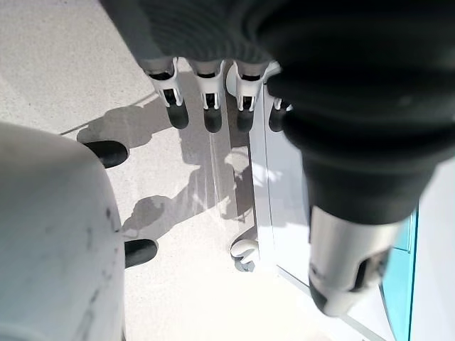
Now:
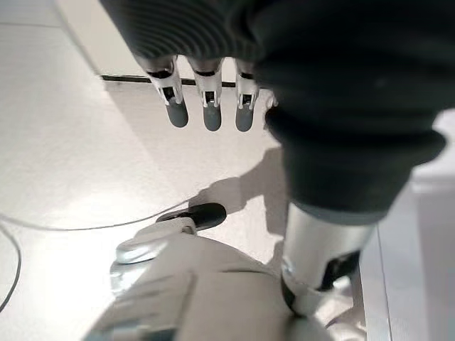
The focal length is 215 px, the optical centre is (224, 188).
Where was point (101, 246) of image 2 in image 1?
out of view
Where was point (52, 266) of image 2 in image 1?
out of view
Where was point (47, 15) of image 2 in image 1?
out of view
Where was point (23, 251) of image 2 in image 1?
out of view
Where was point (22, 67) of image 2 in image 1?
out of view
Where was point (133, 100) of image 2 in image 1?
out of view
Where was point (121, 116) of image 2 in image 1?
out of view
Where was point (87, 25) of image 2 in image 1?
out of view
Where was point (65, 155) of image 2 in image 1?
out of view
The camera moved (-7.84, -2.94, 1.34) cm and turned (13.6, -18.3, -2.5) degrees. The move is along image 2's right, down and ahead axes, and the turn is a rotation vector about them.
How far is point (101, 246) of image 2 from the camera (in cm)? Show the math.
Match in image 1: out of view, so can't triangulate
Depth ≈ 58.2 cm
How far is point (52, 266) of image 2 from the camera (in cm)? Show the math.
Match in image 1: out of view, so can't triangulate
Depth ≈ 56.5 cm
